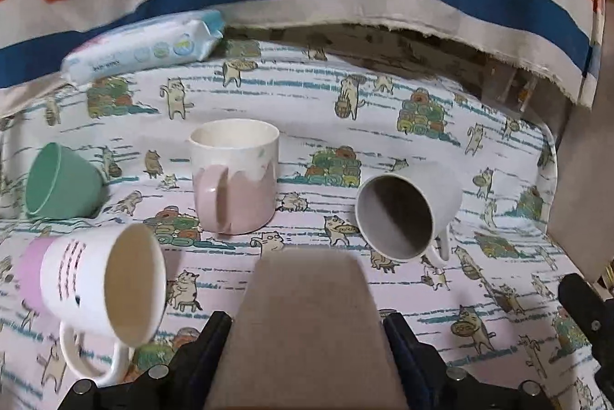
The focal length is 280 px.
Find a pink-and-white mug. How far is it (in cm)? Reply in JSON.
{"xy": [233, 180], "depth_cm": 22.0}
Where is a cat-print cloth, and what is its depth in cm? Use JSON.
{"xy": [466, 331], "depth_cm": 20.0}
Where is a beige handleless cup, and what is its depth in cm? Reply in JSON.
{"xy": [309, 363], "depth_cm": 7.8}
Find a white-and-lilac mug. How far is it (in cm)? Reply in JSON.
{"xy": [96, 286], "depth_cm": 11.7}
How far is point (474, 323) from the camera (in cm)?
20.6
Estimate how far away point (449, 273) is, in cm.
25.4
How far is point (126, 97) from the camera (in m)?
0.25
